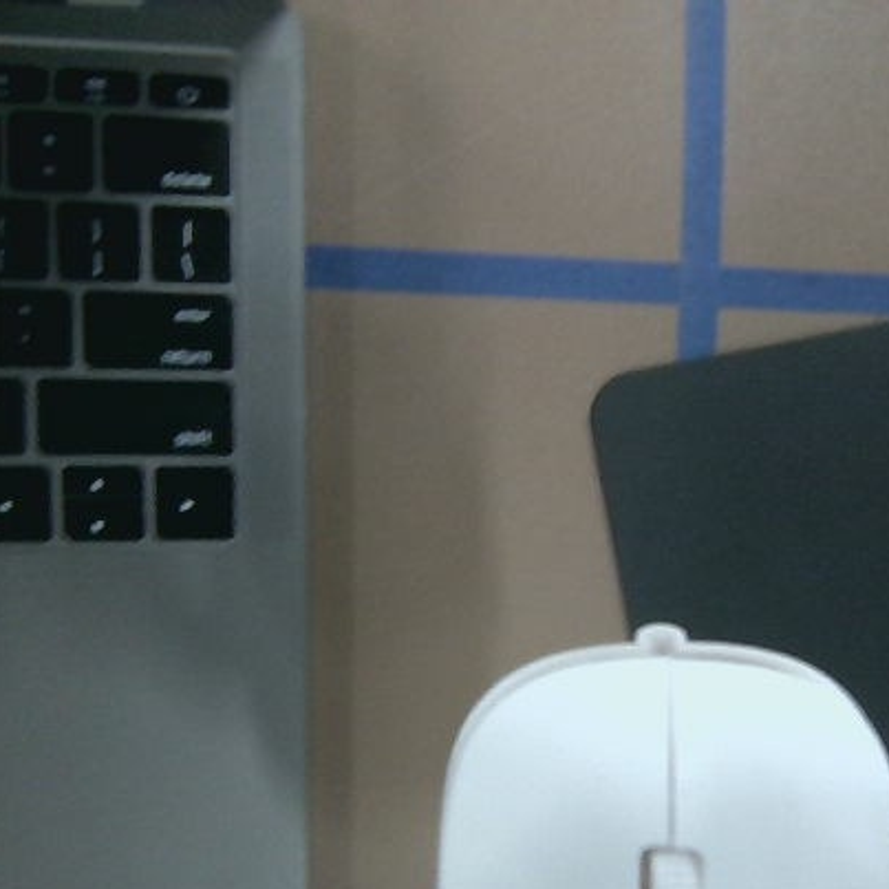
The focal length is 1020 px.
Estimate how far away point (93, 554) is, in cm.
22.7
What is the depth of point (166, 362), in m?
0.225
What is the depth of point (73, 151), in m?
0.218
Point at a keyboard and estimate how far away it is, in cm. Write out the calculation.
Pixel: (60, 265)
Edges: (59, 51), (59, 545)
Span in the image = 545 - 51 = 494 px
Actual span ≈ 10.6 cm
Distance from the camera = focal length × actual span / span in the image = 1020 × 10.6 / 494 = 21.9 cm
